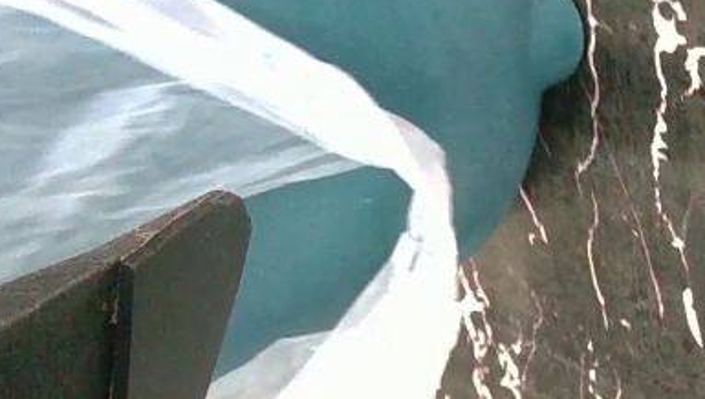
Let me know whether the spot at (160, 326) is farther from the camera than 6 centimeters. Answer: yes
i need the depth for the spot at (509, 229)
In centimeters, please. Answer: Approximately 31.8 centimeters.
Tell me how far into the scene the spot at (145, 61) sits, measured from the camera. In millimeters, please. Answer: Maybe 160 millimeters.
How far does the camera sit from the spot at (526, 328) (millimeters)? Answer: Looks like 335 millimeters.
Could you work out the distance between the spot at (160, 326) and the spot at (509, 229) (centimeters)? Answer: Estimated: 21.6 centimeters.
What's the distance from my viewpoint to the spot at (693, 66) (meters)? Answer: 0.213 meters, roughly.
